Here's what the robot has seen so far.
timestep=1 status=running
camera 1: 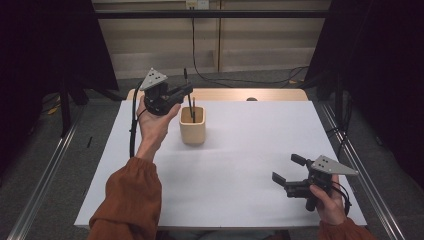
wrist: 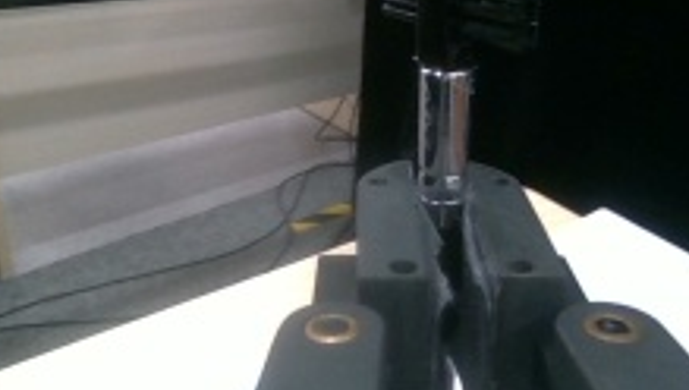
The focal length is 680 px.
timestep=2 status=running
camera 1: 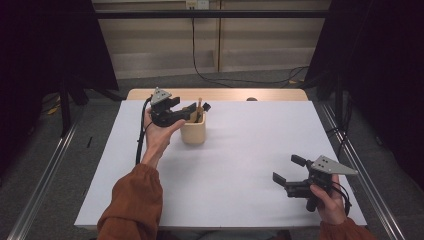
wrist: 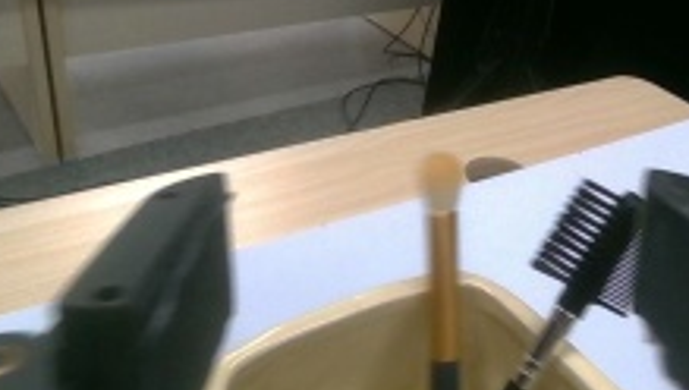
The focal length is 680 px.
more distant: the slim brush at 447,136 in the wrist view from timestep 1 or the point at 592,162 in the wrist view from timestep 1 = point at 592,162 in the wrist view from timestep 1
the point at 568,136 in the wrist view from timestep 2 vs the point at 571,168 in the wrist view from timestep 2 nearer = point at 571,168 in the wrist view from timestep 2
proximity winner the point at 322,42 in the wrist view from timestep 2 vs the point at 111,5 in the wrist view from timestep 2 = point at 111,5 in the wrist view from timestep 2
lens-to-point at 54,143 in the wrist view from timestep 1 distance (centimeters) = 143.1
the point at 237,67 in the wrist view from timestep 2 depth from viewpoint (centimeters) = 177.3
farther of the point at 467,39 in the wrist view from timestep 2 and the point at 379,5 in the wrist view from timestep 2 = point at 379,5 in the wrist view from timestep 2
